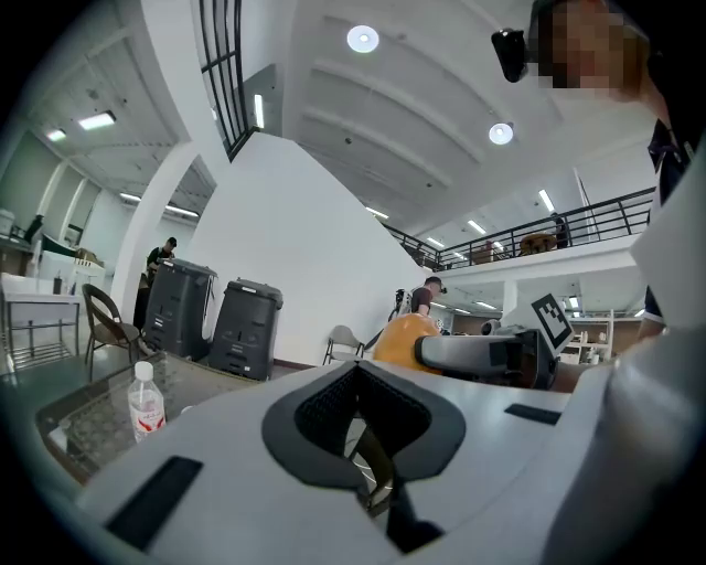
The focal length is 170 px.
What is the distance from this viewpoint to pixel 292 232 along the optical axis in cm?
220.7

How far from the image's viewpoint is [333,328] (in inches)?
90.99

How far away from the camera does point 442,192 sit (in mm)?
5311

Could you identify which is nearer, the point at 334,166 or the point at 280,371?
the point at 280,371

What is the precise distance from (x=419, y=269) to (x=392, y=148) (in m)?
3.992

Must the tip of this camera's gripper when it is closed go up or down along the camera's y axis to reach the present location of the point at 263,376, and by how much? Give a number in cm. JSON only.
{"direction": "down", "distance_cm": 84.0}

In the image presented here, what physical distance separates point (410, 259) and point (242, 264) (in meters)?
2.692

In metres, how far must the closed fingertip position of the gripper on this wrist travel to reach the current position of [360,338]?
2.481

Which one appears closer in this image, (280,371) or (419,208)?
(280,371)

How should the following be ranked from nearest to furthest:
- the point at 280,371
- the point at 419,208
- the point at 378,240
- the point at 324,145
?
1. the point at 280,371
2. the point at 378,240
3. the point at 324,145
4. the point at 419,208

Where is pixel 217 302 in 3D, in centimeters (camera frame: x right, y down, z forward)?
(-167.2, 26.4, 169.7)

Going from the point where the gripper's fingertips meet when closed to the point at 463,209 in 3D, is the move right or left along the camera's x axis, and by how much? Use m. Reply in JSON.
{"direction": "right", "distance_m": 3.567}

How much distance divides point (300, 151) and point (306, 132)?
297.6cm

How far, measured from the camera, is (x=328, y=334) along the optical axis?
2.274 metres

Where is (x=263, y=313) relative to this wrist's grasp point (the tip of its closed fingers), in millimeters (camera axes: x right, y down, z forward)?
(-829, 240, 1263)

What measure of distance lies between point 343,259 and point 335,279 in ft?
1.053

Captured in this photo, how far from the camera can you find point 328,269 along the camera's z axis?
7.716 ft

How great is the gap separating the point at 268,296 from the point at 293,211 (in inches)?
55.61

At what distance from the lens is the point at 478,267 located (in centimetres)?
347.4

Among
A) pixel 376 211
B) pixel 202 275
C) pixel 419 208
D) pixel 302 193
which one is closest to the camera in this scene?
pixel 202 275

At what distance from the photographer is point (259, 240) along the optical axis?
204.1 cm

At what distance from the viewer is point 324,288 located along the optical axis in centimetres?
231.5

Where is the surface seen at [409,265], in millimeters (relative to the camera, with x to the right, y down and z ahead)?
(998, -290, 2904)

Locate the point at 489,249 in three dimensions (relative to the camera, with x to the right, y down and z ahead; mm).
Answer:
(3571, -837, 3667)

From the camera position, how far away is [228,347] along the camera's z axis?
48.00 inches

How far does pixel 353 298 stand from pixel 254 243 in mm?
1603

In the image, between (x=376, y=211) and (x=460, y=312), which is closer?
(x=376, y=211)
